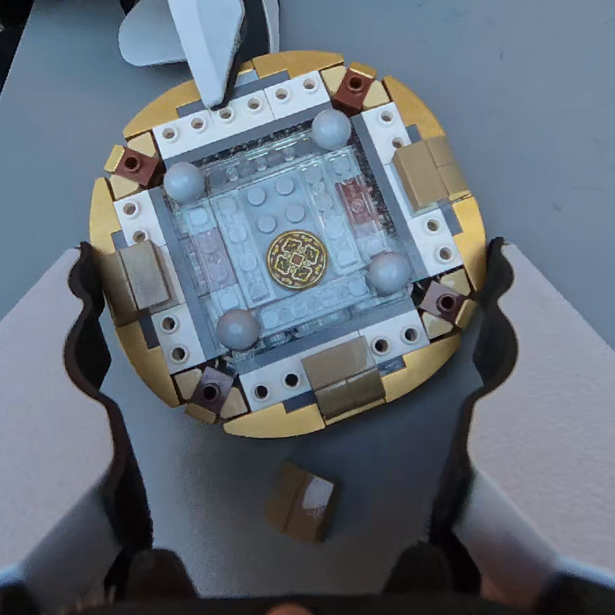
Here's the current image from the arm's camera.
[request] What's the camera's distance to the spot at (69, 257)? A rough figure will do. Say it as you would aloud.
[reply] Twelve centimetres.
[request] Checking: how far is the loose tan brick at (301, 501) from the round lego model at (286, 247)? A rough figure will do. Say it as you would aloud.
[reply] Six centimetres.
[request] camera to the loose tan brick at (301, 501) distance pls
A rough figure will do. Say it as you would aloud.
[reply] Fourteen centimetres.
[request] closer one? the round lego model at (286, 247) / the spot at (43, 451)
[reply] The spot at (43, 451).
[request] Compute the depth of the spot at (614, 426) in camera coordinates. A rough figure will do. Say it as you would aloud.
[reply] Eight centimetres.
